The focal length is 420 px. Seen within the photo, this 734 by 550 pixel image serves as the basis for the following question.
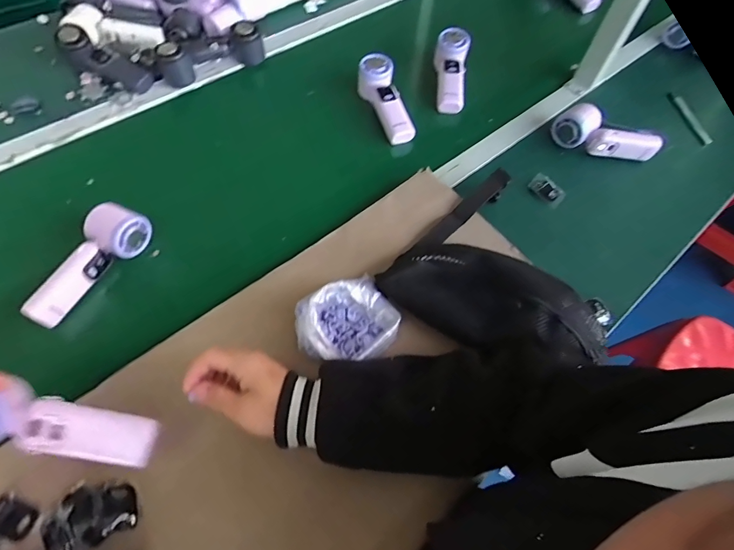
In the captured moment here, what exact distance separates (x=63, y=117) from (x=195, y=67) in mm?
225

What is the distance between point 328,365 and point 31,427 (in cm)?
26.3

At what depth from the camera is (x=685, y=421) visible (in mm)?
235

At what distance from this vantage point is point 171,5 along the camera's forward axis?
0.764m

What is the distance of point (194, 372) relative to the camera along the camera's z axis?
39.9cm

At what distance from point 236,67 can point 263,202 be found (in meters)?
0.250

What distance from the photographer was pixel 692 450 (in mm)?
217

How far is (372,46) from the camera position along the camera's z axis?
3.313 feet

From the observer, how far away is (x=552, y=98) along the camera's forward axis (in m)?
0.826

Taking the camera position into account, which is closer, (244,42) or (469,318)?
(469,318)

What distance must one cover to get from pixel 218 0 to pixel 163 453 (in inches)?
30.83

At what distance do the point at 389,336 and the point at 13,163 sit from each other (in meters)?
0.623

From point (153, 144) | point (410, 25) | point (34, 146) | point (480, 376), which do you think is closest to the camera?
point (480, 376)

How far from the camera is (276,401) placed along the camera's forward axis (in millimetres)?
394

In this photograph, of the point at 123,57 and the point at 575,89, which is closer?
the point at 123,57

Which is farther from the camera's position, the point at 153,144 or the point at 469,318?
the point at 153,144

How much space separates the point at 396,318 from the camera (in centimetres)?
50.2

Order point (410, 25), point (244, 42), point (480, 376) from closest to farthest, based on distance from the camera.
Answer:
1. point (480, 376)
2. point (244, 42)
3. point (410, 25)

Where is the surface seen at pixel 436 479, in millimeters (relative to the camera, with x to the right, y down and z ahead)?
(67, 197, 406)

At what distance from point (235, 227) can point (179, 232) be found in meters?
0.114

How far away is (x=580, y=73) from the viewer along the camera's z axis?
82.7 centimetres

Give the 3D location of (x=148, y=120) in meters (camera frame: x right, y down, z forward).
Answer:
(-0.414, -0.294, 0.798)

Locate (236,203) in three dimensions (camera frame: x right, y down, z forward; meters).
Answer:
(-0.269, -0.147, 0.868)
